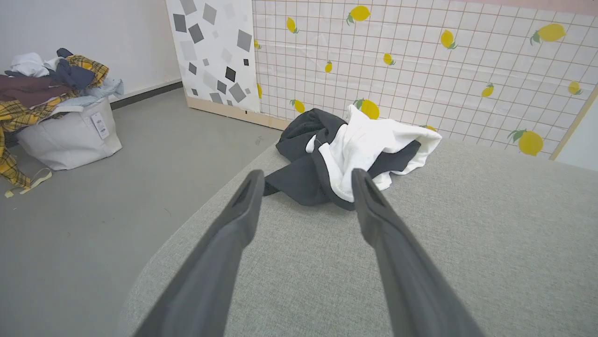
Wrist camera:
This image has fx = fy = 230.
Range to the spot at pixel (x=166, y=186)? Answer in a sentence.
In camera coordinates, the spot at pixel (x=166, y=186) has a depth of 90.4 centimeters.
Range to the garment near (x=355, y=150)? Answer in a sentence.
In camera coordinates, the garment near (x=355, y=150) has a depth of 26.9 centimeters.
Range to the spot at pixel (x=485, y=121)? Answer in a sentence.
In camera coordinates, the spot at pixel (x=485, y=121) has a depth of 83.4 centimeters.
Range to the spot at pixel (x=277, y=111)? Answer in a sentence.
In camera coordinates, the spot at pixel (x=277, y=111) has a depth of 120.8 centimeters.
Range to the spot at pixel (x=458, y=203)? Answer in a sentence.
In camera coordinates, the spot at pixel (x=458, y=203) has a depth of 29.0 centimeters.
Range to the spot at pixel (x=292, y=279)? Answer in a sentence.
In camera coordinates, the spot at pixel (x=292, y=279) has a depth of 21.7 centimeters.
